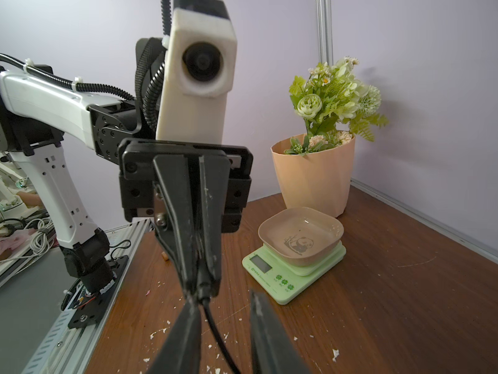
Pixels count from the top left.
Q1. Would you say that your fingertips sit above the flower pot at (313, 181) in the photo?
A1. no

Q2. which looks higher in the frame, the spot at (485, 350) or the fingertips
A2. the fingertips

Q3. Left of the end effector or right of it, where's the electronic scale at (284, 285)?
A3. right

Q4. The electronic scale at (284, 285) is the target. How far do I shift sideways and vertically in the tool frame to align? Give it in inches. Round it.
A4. right by 5in, then down by 9in

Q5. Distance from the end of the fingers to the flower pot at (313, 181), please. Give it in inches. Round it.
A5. roughly 17in

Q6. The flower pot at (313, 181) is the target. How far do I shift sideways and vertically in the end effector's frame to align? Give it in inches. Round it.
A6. right by 8in, then down by 4in

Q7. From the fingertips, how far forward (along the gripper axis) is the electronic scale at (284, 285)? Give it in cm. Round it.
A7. roughly 20cm

